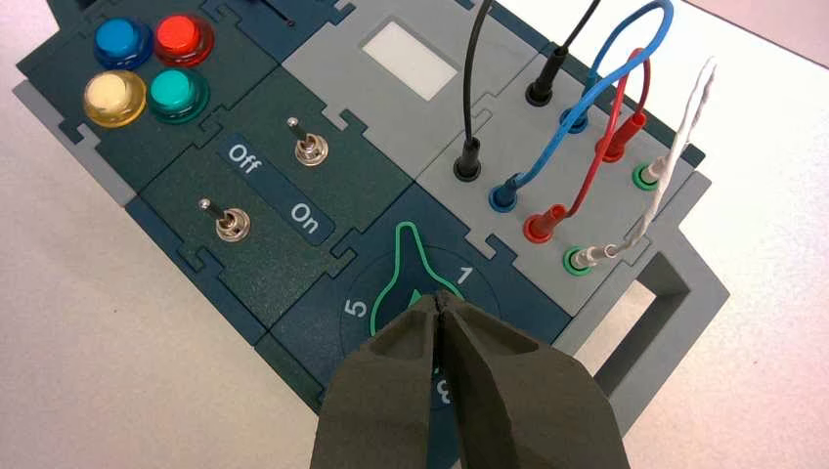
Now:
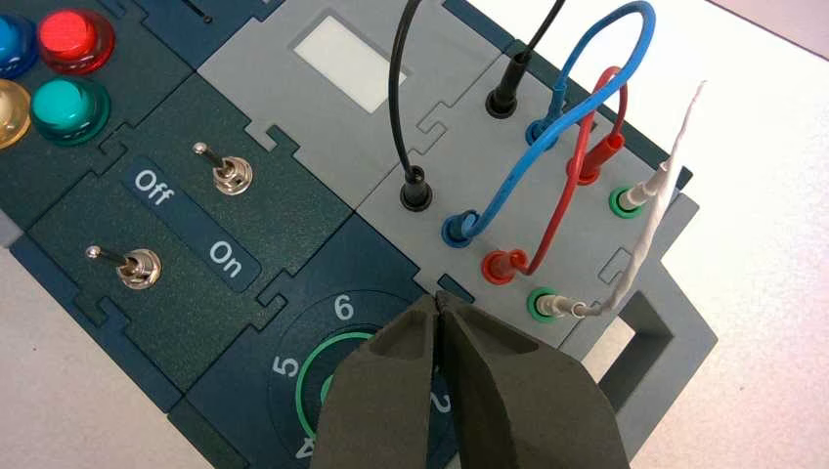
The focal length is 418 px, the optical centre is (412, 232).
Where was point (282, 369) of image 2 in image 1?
[352, 311]
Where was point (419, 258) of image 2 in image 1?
[470, 220]
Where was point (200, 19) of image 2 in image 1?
[285, 22]
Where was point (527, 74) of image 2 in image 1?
[561, 71]
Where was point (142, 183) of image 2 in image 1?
[234, 155]
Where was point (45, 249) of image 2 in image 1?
[154, 208]
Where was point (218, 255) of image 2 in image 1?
[298, 215]
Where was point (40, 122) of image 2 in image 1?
[154, 104]
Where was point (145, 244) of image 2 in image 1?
[237, 205]
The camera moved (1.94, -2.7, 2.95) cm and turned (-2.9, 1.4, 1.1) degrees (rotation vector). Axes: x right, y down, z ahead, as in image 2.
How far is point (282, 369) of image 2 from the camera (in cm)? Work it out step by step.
Same point in image 1: (352, 311)
Lens distortion: small
With the camera's turn undone = (352, 311) rotated by (2.9, -1.4, -1.1) degrees = (343, 291)
Parallax in y = 291 − 369 = -78 px
Pixels from centre = 291 − 232 = 59 px
Depth = (focal length × move down − pixels from centre × move ahead) / parallax = (418 × (-2.7) − 59 × 2.95) / (-78) = (-1128.6 − 174.05) / (-78) = -1302.65 / (-78) = 16.7 cm
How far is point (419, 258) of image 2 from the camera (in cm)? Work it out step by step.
Same point in image 1: (470, 220)
Lens distortion: small
With the camera's turn undone = (470, 220) rotated by (2.9, -1.4, -1.1) degrees = (459, 198)
Parallax in y = 198 − 258 = -60 px
Pixels from centre = 198 − 232 = -34 px
Depth = (focal length × move down − pixels from centre × move ahead) / parallax = (418 × (-2.7) − (-34) × 2.95) / (-60) = (-1128.6 − (-100.3)) / (-60) = -1028.3 / (-60) = 17.1 cm
